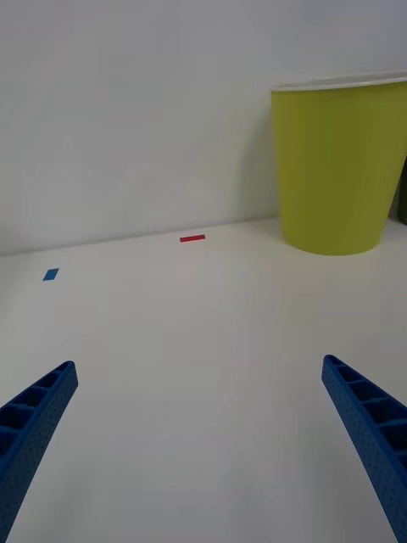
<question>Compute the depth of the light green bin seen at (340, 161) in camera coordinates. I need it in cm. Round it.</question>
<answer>About 42 centimeters.</answer>
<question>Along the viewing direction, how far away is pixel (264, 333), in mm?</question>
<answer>About 369 millimeters.</answer>
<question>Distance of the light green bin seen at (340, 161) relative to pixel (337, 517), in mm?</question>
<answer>About 380 millimeters.</answer>
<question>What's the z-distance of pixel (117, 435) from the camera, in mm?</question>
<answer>About 268 millimeters.</answer>
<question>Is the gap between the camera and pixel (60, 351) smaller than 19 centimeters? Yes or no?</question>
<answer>No.</answer>
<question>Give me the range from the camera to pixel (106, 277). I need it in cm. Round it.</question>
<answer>About 51 centimeters.</answer>
